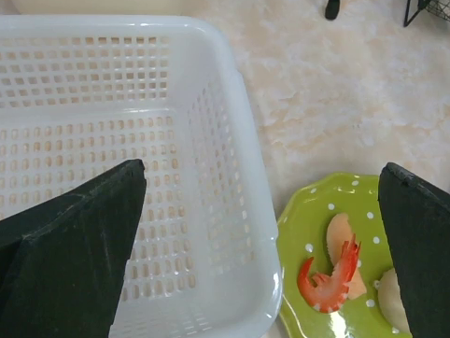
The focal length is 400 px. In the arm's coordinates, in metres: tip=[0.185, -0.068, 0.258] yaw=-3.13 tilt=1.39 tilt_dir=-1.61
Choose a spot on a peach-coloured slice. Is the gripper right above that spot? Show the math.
Peach-coloured slice: pixel (340, 232)
Spot straight below the gripper: (194, 273)
Error right in the image ≈ 0.135 m
Error up in the image ≈ 0.039 m
Image right, in the arm's axes = (cos(yaw), sin(yaw)) = (cos(-3.13), sin(-3.13)) = (-1.000, -0.012)
Image up, in the arm's axes = (-sin(yaw), cos(yaw)) = (0.012, -1.000)
Move = error right * image right + error up * image up = 0.135 * (-1.000, -0.012) + 0.039 * (0.012, -1.000) = (-0.135, -0.041) m
New position = tip + move = (0.185, -0.068) + (-0.135, -0.041) = (0.050, -0.109) m
Distance to move = sqrt((-0.135)^2 + (-0.041)^2) = 0.141 m
Lined up (within 0.02 m)? 0.141 >= 0.02, so no
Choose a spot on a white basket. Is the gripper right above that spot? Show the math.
White basket: pixel (10, 102)
Spot straight below the gripper: (194, 273)
Error right in the image ≈ -0.180 m
Error up in the image ≈ 0.137 m
Image right, in the arm's axes = (cos(yaw), sin(yaw)) = (cos(-3.13), sin(-3.13)) = (-1.000, -0.012)
Image up, in the arm's axes = (-sin(yaw), cos(yaw)) = (0.012, -1.000)
Move = error right * image right + error up * image up = -0.180 * (-1.000, -0.012) + 0.137 * (0.012, -1.000) = (0.182, -0.135) m
New position = tip + move = (0.185, -0.068) + (0.182, -0.135) = (0.367, -0.203) m
Distance to move = sqrt(0.182^2 + (-0.135)^2) = 0.227 m
Lined up (within 0.02 m)? 0.227 >= 0.02, so no
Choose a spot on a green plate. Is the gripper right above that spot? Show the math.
Green plate: pixel (345, 192)
Spot straight below the gripper: (194, 273)
Error right in the image ≈ 0.151 m
Error up in the image ≈ 0.083 m
Image right, in the arm's axes = (cos(yaw), sin(yaw)) = (cos(-3.13), sin(-3.13)) = (-1.000, -0.012)
Image up, in the arm's axes = (-sin(yaw), cos(yaw)) = (0.012, -1.000)
Move = error right * image right + error up * image up = 0.151 * (-1.000, -0.012) + 0.083 * (0.012, -1.000) = (-0.150, -0.085) m
New position = tip + move = (0.185, -0.068) + (-0.150, -0.085) = (0.035, -0.153) m
Distance to move = sqrt((-0.150)^2 + (-0.085)^2) = 0.172 m
Lined up (within 0.02 m)? 0.172 >= 0.02, so no
